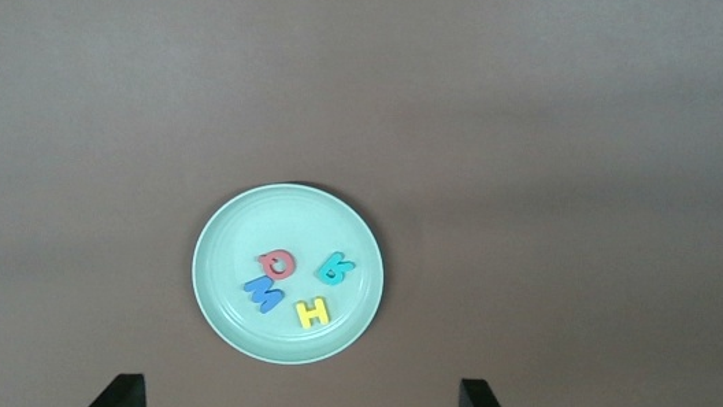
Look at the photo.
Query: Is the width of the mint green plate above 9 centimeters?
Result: yes
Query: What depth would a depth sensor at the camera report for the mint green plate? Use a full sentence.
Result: The estimated depth of the mint green plate from the camera is 56.2 centimeters.
